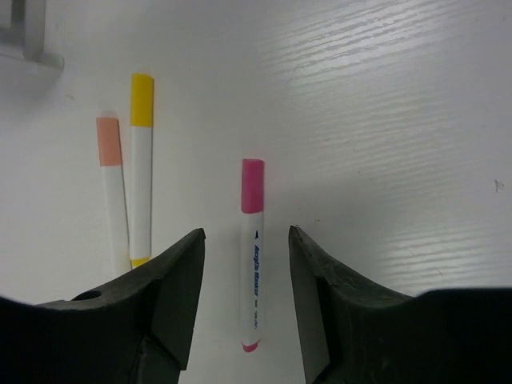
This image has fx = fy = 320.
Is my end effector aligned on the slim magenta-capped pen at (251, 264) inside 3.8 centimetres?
No

